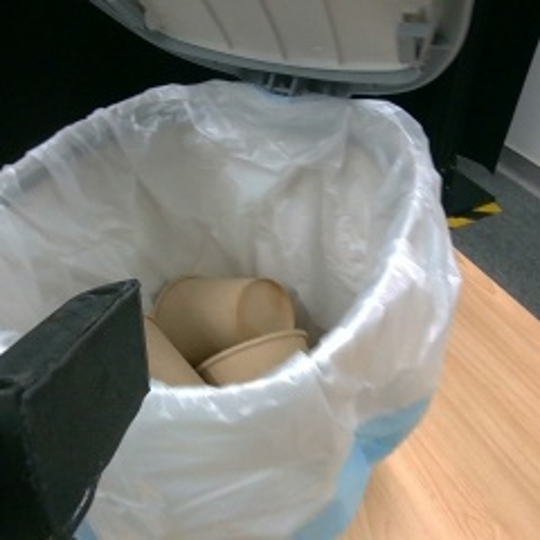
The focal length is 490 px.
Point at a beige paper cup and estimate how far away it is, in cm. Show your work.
Position in the image: (214, 311)
Edges: (211, 279), (235, 345)
Size in the image = sqrt((235 - 211)^2 + (345 - 279)^2) = 70 px
True size: about 4.8 cm
Distance from the camera = focal length * true size / size in the image = 490 * 4.8 / 70 = 33.6 cm
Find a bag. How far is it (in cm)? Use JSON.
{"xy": [217, 178], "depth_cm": 31.1}
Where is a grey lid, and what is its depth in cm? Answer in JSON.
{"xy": [340, 48], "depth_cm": 24.3}
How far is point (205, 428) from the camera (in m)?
0.144
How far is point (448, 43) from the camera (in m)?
0.202
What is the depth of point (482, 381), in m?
0.427
